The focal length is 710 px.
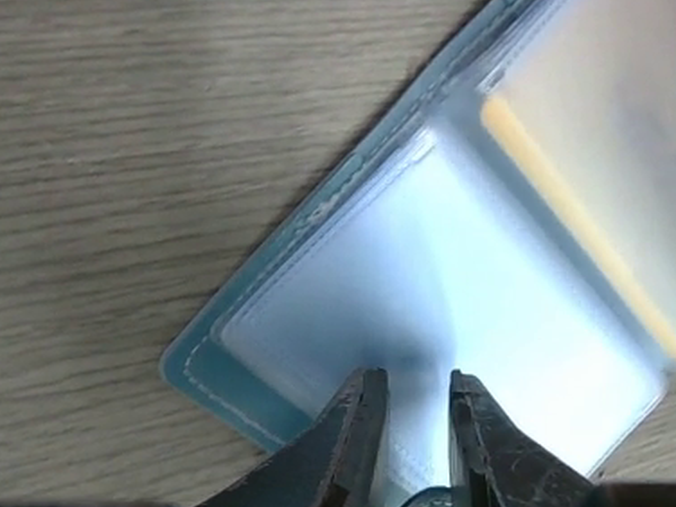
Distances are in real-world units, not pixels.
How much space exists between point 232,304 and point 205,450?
0.033m

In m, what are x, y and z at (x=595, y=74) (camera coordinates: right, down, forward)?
(0.053, -0.037, 0.143)

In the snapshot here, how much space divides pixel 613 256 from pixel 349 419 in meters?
0.078

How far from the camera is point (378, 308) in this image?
14.5 centimetres

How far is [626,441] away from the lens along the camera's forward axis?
185mm

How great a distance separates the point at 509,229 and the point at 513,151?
0.017 metres

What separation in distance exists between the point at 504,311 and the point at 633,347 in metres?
0.040

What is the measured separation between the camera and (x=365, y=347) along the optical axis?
147 mm

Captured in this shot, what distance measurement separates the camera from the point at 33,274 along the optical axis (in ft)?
0.432

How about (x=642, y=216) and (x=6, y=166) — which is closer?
(x=6, y=166)

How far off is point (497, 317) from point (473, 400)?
0.037 meters

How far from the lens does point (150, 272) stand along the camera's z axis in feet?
0.450

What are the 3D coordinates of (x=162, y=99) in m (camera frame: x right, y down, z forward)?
(-0.030, -0.027, 0.131)

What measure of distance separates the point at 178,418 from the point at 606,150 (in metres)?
0.105

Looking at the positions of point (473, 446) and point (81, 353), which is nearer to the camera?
point (473, 446)

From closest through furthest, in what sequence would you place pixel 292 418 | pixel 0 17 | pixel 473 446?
1. pixel 473 446
2. pixel 0 17
3. pixel 292 418

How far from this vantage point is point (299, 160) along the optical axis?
0.461ft

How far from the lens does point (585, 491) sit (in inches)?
3.03

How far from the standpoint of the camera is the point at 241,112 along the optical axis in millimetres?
135

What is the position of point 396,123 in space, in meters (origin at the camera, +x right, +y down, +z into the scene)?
(0.012, -0.026, 0.143)

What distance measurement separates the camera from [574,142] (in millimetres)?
144

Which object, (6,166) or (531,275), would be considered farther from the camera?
(531,275)

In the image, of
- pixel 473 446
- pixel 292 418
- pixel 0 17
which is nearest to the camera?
pixel 473 446
